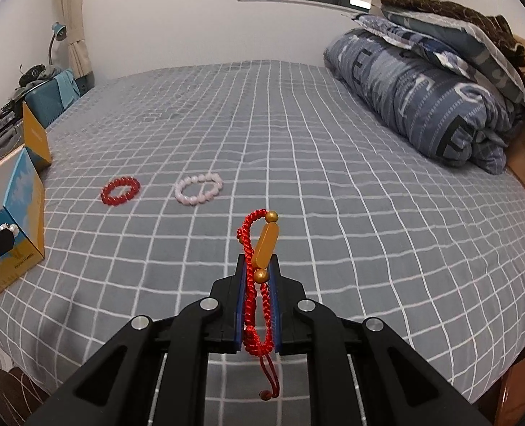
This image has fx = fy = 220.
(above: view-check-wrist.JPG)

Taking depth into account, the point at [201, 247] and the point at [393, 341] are 9.3 inches apart.
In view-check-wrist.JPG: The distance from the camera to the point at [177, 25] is 31.2 inches.
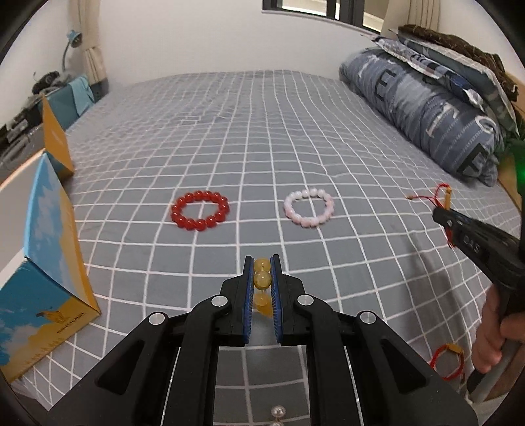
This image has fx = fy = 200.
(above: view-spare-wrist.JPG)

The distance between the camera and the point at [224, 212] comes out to 9.9 inches.
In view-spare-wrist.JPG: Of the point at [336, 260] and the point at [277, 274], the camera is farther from the point at [336, 260].
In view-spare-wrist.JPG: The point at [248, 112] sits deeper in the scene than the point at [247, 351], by 16.8 inches.
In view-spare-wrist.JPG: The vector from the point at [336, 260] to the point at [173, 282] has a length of 7.1 inches.
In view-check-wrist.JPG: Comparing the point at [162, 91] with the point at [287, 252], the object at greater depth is the point at [162, 91].
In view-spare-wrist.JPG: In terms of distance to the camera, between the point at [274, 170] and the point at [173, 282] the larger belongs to the point at [274, 170].
